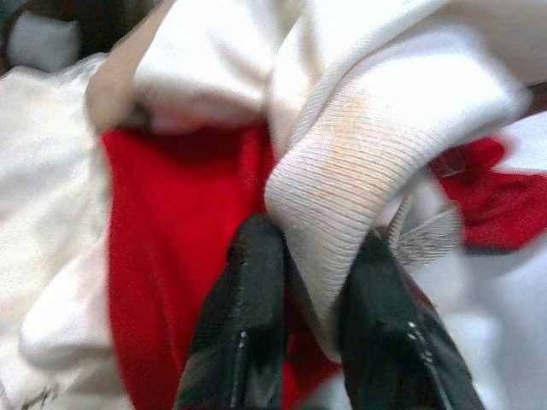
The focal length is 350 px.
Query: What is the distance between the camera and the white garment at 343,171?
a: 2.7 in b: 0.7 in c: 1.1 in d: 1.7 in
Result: a
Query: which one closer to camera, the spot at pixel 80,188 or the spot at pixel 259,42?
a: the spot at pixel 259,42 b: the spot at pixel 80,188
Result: a
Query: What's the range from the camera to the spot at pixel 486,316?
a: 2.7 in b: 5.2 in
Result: b
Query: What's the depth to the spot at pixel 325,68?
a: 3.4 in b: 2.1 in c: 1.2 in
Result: a
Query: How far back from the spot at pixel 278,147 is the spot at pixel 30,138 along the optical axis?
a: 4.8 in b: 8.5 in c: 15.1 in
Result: a
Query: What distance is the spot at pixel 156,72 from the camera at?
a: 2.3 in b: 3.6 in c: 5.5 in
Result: c
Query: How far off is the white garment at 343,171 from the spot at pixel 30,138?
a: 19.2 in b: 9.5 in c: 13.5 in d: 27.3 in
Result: b
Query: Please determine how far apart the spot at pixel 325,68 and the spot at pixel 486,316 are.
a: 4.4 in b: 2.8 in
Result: a
